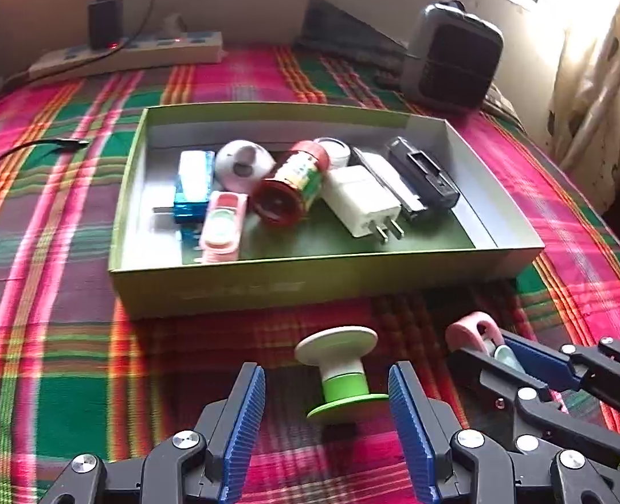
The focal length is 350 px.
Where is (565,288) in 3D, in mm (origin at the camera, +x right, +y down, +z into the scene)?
(201, 25, 224)

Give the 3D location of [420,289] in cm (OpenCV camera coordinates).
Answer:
(6.1, 2.1, 18.9)

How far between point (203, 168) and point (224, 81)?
7.67 inches

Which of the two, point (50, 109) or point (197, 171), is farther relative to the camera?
point (50, 109)

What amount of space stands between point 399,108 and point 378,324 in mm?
295

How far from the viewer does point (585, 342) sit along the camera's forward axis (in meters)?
0.190

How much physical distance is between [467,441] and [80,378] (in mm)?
151

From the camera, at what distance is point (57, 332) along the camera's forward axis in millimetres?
135

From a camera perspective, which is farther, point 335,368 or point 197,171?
point 197,171

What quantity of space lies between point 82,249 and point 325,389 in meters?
0.151

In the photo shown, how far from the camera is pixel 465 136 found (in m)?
0.369

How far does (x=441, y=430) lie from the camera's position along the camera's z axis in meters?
0.078

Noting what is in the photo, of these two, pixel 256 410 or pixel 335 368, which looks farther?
pixel 335 368

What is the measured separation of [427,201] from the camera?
232 millimetres

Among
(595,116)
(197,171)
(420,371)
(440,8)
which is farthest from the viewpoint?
(595,116)

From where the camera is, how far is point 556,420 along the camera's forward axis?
94 mm

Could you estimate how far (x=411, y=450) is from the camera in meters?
0.084

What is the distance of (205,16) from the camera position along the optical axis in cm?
42.1

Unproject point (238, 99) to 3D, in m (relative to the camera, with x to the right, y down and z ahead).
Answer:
(-0.067, -0.143, 0.305)

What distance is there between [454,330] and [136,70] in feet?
1.403

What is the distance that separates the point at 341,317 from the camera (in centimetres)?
17.2

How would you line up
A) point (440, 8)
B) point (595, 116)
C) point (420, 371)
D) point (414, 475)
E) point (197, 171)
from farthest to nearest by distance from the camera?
point (595, 116) → point (440, 8) → point (197, 171) → point (420, 371) → point (414, 475)
